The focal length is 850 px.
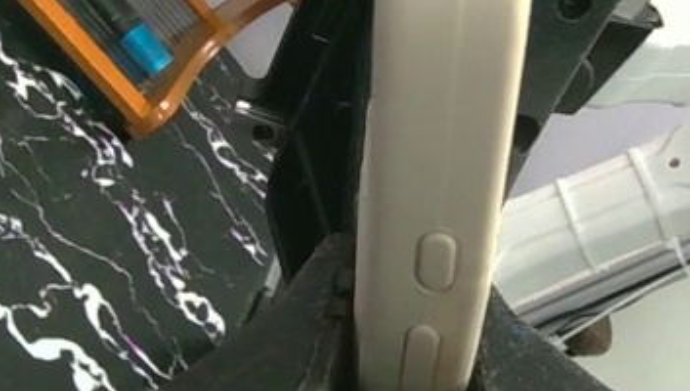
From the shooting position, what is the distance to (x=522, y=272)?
20.80 inches

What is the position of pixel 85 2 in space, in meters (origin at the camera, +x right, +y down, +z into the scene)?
(-0.173, -0.130, 0.575)

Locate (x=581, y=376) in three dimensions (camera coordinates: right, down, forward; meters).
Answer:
(0.023, 0.018, 0.082)

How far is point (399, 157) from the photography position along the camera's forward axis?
0.075 meters

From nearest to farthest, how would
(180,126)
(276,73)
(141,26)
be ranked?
1. (276,73)
2. (141,26)
3. (180,126)

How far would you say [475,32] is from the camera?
7.0cm

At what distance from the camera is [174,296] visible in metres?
0.551

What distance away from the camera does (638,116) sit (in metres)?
0.782

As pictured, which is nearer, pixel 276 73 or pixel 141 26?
pixel 276 73

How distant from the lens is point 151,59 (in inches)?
23.05

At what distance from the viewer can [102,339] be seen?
0.483 metres

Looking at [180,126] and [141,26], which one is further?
[180,126]

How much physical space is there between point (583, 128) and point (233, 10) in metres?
0.354

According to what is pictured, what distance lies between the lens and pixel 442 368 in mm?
86

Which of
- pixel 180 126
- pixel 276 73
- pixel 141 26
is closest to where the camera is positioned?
pixel 276 73

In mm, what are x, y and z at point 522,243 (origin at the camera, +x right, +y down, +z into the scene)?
(112, 30, 524)

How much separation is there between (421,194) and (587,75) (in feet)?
0.840

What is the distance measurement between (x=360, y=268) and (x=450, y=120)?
1.8 centimetres

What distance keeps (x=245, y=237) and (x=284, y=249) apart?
415 mm

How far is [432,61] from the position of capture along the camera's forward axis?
0.071 meters

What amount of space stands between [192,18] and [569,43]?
1.770 ft

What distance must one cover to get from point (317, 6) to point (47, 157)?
0.338 meters
